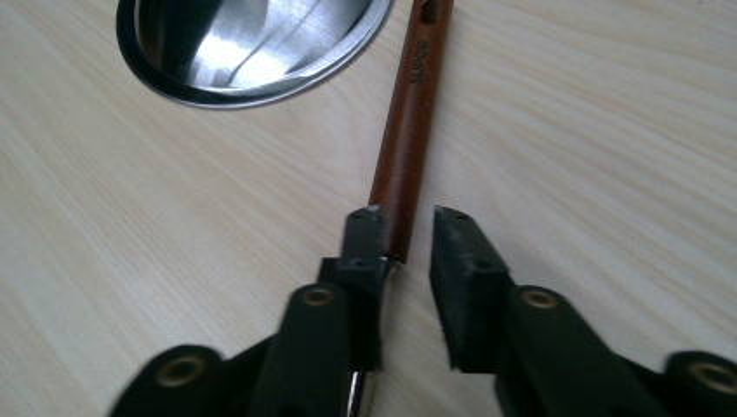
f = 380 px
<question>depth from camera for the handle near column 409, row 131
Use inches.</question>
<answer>5.1 inches, roughly.</answer>
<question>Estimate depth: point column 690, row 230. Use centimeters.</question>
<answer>I'd say 13.1 centimeters.</answer>
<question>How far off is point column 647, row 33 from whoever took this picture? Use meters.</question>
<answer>About 0.159 meters.</answer>
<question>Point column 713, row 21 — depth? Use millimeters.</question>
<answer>That's 157 millimeters.</answer>
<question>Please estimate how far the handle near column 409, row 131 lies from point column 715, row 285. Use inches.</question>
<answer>Best guess: 4.5 inches.</answer>
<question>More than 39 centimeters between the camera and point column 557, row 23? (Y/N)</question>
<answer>N</answer>
